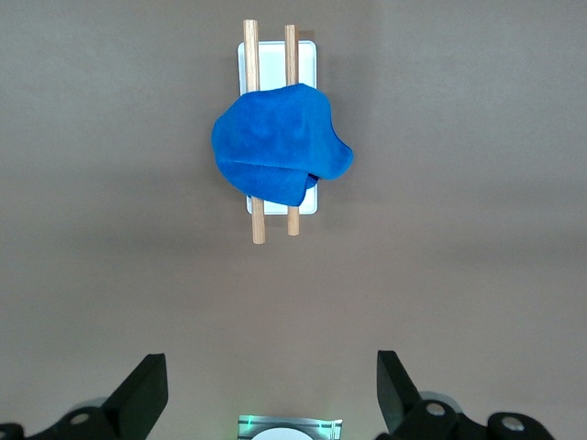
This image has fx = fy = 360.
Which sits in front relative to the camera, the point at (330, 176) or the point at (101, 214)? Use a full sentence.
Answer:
Measured from the camera, the closer of the point at (330, 176) and the point at (101, 214) is the point at (330, 176).
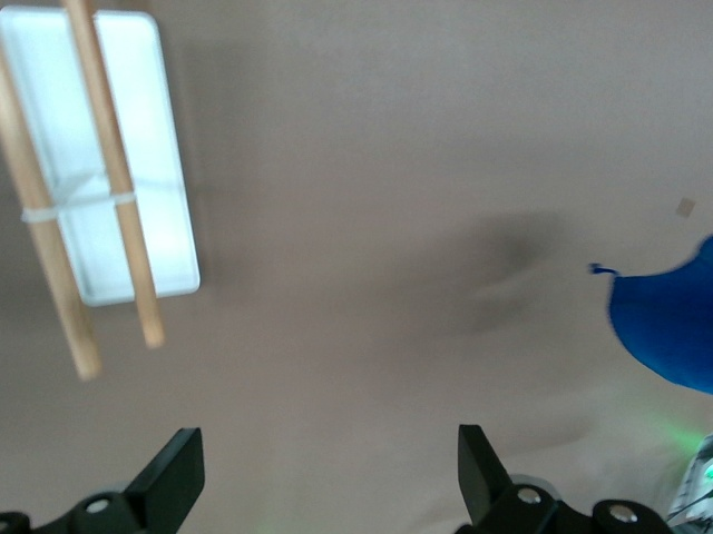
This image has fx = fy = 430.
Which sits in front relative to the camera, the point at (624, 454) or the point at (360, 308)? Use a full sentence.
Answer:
Measured from the camera, the closer of the point at (624, 454) and the point at (360, 308) is the point at (360, 308).
